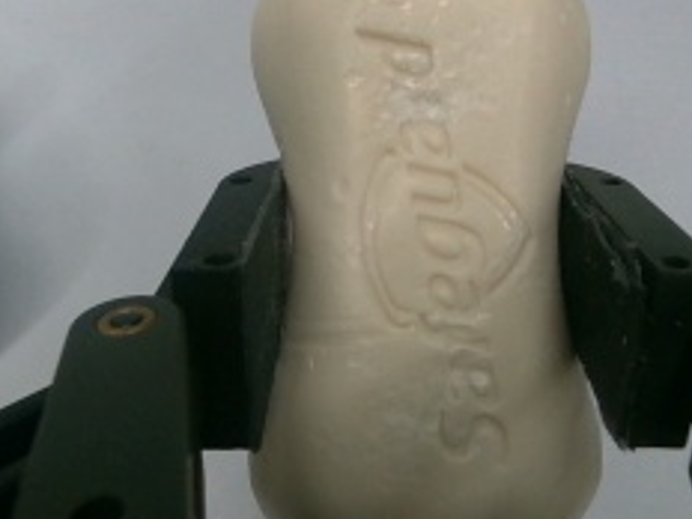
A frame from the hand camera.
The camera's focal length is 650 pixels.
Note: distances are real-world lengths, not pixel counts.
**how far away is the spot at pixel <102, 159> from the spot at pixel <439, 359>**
17.0 centimeters

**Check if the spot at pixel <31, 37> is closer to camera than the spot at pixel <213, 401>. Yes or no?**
no

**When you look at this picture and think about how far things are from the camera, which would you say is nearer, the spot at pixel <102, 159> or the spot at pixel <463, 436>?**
the spot at pixel <463, 436>

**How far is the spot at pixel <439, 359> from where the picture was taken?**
7.8 centimeters

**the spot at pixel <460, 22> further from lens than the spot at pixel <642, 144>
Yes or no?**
no

